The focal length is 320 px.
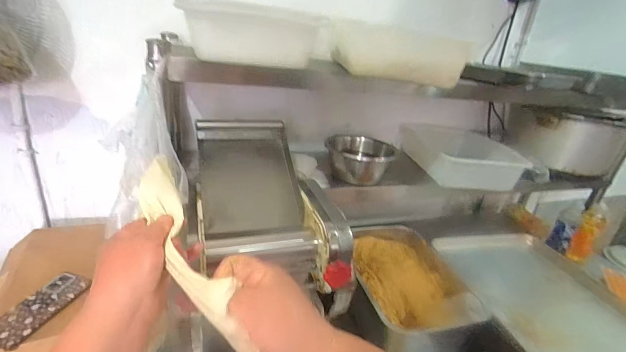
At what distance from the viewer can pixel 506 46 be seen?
1068 mm

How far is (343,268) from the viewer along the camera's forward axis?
19.16 inches

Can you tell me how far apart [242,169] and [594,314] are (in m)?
1.012

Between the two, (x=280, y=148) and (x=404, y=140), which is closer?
(x=280, y=148)

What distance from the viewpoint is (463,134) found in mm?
1189

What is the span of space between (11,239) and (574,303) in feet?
5.087

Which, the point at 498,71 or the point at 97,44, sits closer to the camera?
the point at 97,44

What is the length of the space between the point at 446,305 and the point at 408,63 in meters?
0.504

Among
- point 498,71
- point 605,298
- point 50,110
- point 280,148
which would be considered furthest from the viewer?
point 498,71

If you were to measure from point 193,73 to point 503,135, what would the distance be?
3.680 ft

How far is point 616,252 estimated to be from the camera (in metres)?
1.671

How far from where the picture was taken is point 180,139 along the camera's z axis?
848 millimetres

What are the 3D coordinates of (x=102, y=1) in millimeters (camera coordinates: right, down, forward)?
(-477, -397, 717)

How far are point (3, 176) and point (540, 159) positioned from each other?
1570 millimetres

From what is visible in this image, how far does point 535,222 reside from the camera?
1226mm

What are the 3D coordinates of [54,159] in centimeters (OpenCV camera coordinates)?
(-65.6, -4.1, 80.4)

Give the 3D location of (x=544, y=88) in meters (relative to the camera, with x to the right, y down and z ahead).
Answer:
(0.730, -0.276, 0.997)

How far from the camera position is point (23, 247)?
0.772 metres

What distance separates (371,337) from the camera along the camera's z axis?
71.8 cm

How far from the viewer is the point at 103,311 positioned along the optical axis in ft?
0.812

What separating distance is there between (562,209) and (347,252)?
961mm

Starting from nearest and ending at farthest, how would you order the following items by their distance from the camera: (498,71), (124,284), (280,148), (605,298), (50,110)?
(124,284) → (280,148) → (50,110) → (605,298) → (498,71)
